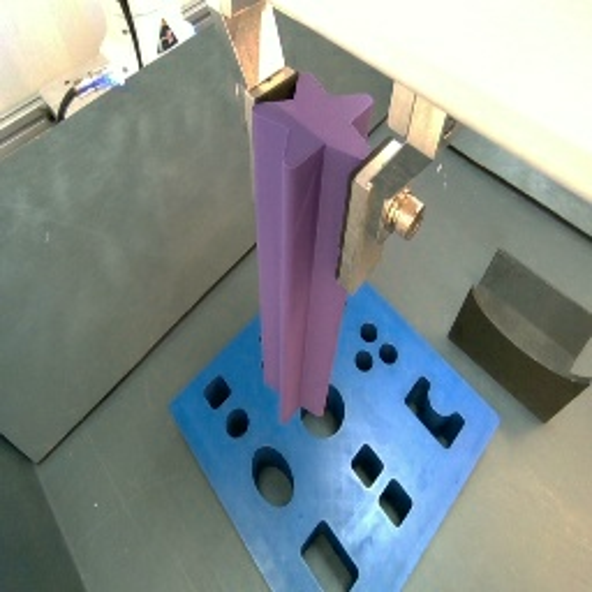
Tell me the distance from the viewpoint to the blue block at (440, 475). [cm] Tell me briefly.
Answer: Close to 32.1 cm.
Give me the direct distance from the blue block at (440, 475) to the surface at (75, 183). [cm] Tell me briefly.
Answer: Around 41.8 cm, point to point.
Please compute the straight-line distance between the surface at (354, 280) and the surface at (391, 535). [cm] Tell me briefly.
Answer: The distance is about 23.3 cm.
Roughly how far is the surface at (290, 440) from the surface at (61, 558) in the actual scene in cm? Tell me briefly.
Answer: I'd say 22.9 cm.
